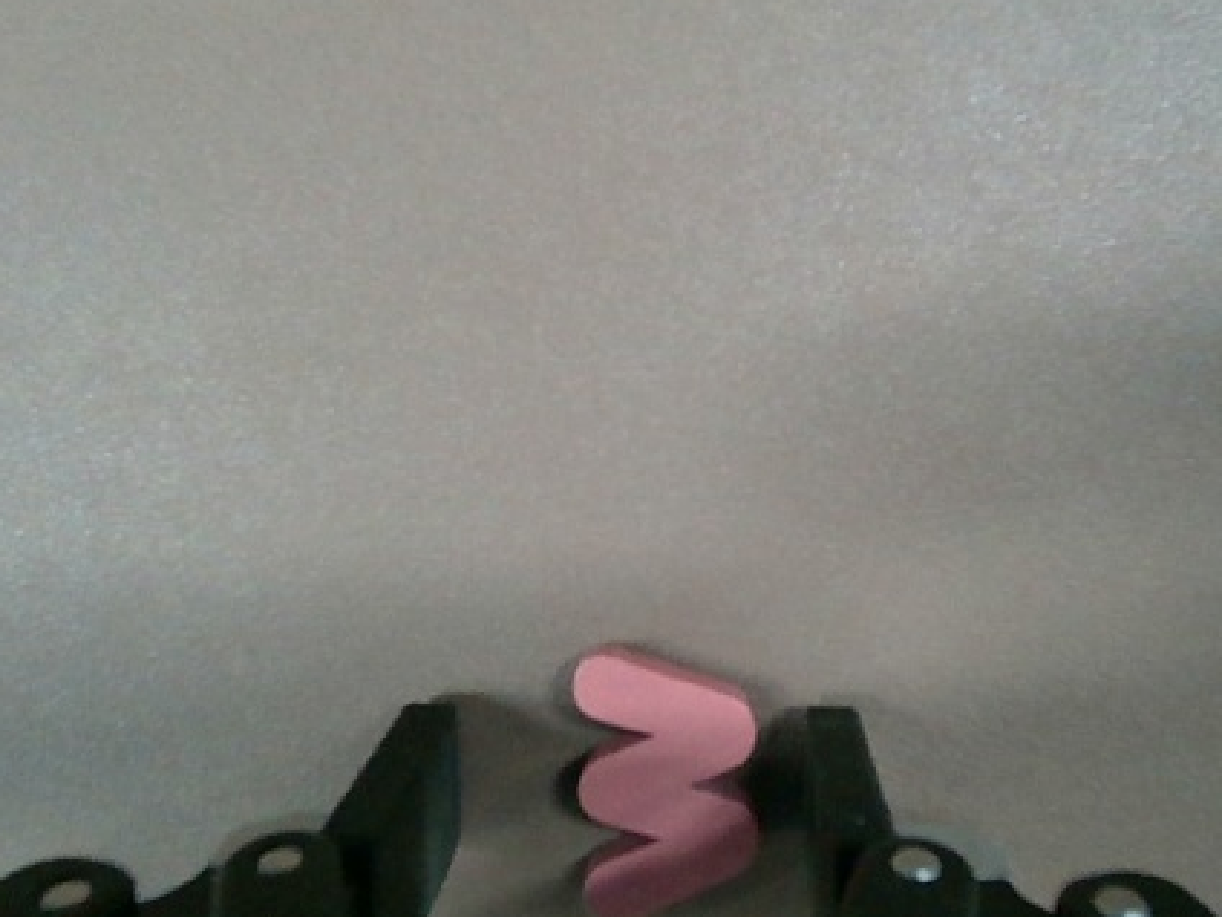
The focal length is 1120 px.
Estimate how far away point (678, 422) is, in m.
0.16
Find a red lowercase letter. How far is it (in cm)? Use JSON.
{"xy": [670, 820], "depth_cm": 14.8}
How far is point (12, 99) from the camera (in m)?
0.16
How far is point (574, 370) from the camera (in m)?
0.16
